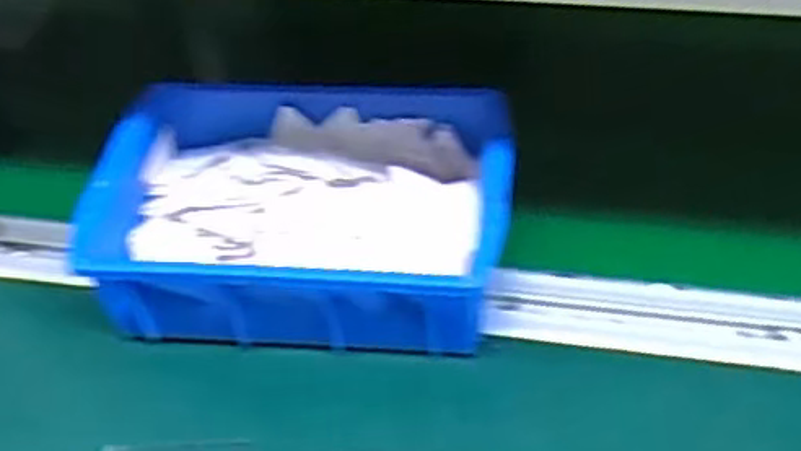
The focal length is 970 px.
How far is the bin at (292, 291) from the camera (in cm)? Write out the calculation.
Edges: (75, 208), (510, 225)
True span ≈ 22.3 cm
Span in the image = sqrt((510 - 75)^2 + (225 - 208)^2) = 435 px
Distance = focal length * true span / span in the image = 970 * 22.3 / 435 = 49.7 cm
